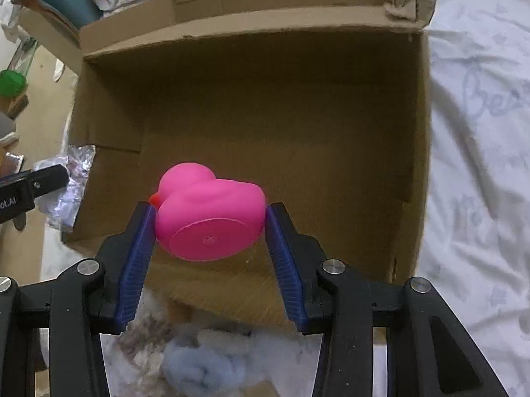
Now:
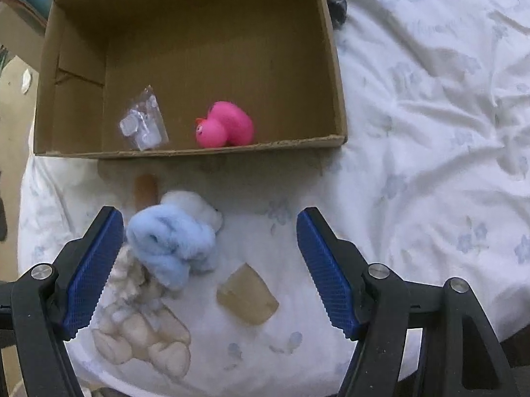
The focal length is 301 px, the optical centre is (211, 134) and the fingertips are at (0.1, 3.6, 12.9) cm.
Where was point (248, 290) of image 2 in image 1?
out of view
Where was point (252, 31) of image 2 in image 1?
[323, 135]
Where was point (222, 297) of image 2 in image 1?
out of view
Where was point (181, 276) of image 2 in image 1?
out of view
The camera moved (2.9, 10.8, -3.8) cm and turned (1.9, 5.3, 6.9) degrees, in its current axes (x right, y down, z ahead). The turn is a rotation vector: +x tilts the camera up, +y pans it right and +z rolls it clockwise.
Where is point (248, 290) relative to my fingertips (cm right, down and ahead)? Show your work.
In image 1: out of view, so can't triangulate
Depth: about 21.6 cm
Right of the camera: about 2.9 cm
Down from the camera: about 12.5 cm
From the fingertips = (right, down, depth) - fingertips = (2.9, 12.5, 21.6) - (0.1, 3.6, 12.9) = (2.8, 8.9, 8.7) cm
Between the fingers? no
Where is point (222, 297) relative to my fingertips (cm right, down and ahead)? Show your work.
In image 1: out of view, so can't triangulate
Depth: about 22.1 cm
Right of the camera: about 0.9 cm
Down from the camera: about 13.3 cm
From the fingertips = (right, down, depth) - fingertips = (0.9, 13.3, 22.1) - (0.1, 3.6, 12.9) = (0.8, 9.7, 9.2) cm
Between the fingers? no
